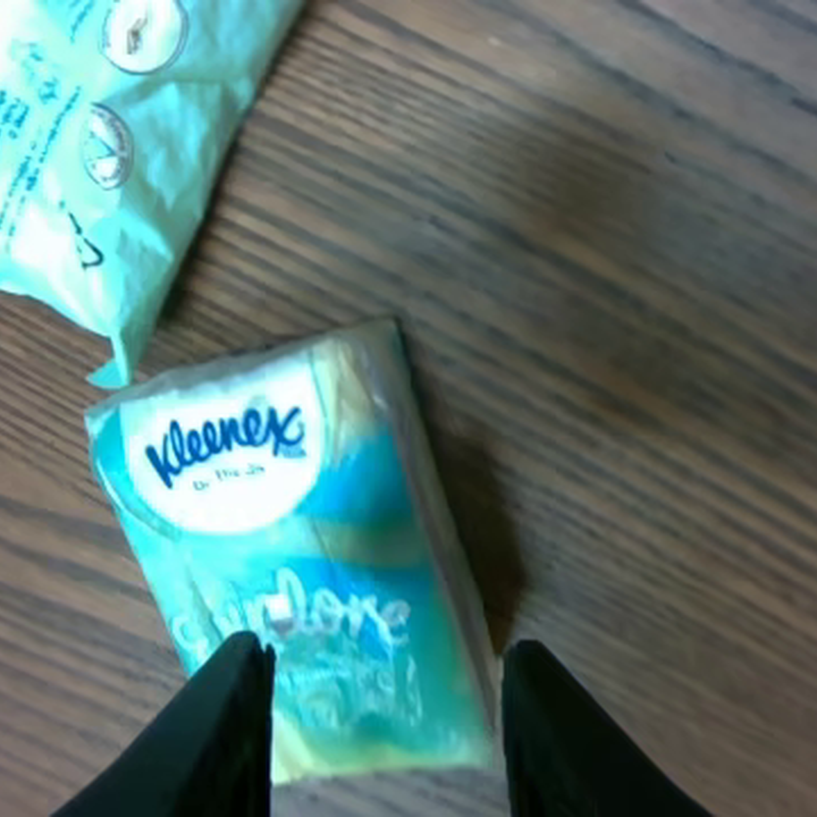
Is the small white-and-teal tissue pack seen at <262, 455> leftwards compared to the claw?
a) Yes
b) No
a

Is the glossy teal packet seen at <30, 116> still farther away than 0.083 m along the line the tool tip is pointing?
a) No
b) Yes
a

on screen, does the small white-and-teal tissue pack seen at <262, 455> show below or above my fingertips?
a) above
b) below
a

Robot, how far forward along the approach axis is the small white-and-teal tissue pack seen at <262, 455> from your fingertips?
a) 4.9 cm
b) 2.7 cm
b

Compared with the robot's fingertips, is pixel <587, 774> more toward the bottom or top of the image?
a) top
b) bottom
b

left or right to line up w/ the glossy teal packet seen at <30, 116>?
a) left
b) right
a

